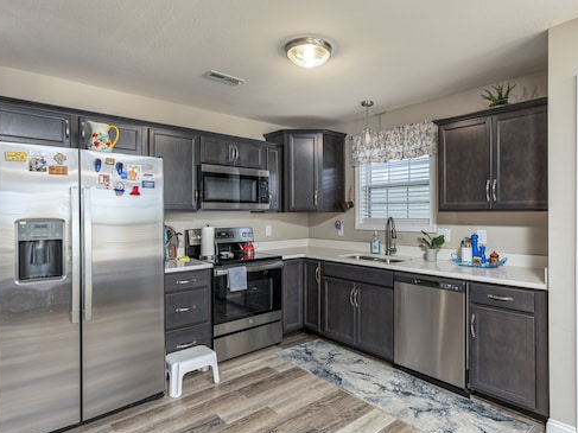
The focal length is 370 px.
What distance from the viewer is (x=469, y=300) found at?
2.52 meters

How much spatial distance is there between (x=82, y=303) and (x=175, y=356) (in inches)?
34.1

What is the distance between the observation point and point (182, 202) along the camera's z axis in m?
3.44

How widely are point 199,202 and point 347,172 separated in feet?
5.80

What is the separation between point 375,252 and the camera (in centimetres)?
394

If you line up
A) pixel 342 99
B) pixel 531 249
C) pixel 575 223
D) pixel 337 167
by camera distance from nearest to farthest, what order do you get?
1. pixel 575 223
2. pixel 531 249
3. pixel 342 99
4. pixel 337 167

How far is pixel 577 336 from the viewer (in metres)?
1.94

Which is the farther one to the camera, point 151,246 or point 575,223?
point 151,246

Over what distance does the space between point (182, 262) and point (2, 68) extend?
6.39 feet

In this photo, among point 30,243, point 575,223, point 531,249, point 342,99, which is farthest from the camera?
point 342,99

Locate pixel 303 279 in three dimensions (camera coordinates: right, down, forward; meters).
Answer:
(0.17, 0.67, 4.01)

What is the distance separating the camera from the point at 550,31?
2.05m

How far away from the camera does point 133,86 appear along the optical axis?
330cm

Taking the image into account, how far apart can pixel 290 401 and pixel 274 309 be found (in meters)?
1.14

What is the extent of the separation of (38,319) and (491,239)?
3.26m

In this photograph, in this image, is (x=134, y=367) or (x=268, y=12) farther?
(x=134, y=367)

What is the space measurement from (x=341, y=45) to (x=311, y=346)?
8.98 ft

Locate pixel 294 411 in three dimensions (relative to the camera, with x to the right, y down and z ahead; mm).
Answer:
(50, 1325, 2561)

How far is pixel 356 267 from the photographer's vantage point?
3396 mm

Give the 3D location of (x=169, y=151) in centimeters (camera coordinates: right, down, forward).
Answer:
(-103, -57, 339)

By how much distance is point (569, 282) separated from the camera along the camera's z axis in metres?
2.00

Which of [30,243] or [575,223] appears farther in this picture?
[30,243]

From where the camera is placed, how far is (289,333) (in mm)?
4056
